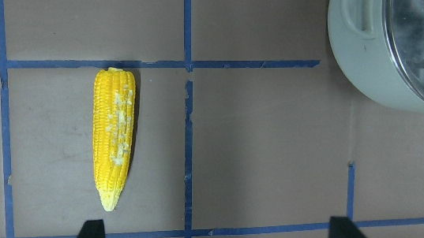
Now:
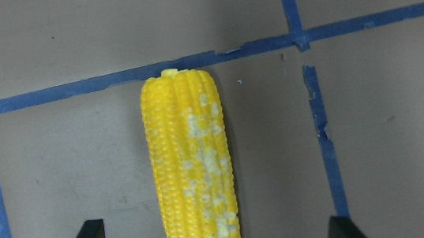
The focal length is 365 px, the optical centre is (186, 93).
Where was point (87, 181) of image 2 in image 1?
[57, 114]
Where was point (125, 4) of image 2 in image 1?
[98, 24]
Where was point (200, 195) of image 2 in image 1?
[112, 131]
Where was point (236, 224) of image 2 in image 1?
[128, 150]
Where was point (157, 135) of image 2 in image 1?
[98, 99]
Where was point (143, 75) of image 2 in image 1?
[100, 65]
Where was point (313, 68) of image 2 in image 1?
[191, 82]
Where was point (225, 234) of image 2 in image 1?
[121, 153]
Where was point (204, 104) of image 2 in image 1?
[125, 89]
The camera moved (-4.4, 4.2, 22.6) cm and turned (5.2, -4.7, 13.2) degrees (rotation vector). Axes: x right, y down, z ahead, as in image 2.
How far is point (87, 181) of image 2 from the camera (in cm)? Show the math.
Match in image 1: (57, 114)
Lens distortion: small
Without the rotation = (57, 114) rotated by (-5.2, 4.7, -13.2) degrees = (100, 172)
Shift in x = 100 - 87 = 13 px
Pixels from centre = 100 - 186 = -86 px
Depth = (focal length * move right - pixels from centre * move ahead) / shift = (365 * (-4.4) - (-86) * 22.6) / 13 = (-1606 - (-1943.6)) / 13 = 337.6 / 13 = 26.0 cm
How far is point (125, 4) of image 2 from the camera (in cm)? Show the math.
Match in image 1: (98, 24)
Lens distortion: small
Without the rotation = (98, 24) rotated by (-5.2, 4.7, -13.2) degrees = (120, 76)
Shift in y = 76 - 4 = 72 px
Pixels from centre = 76 - 93 = -17 px
Depth = (focal length * move down - pixels from centre * move ahead) / shift = (365 * 4.2 - (-17) * 22.6) / 72 = (1533 - (-384.2)) / 72 = 1917.2 / 72 = 26.6 cm
